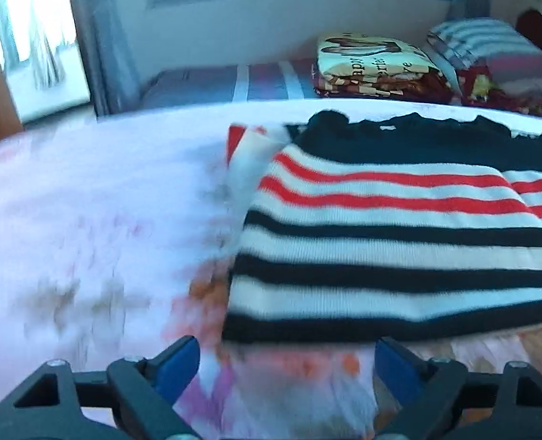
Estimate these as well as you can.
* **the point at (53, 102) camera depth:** 110 in
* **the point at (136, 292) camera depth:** 8 in
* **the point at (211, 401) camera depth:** 6 in
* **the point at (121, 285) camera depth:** 9 in
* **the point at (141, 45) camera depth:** 61 in
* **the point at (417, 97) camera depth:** 45 in
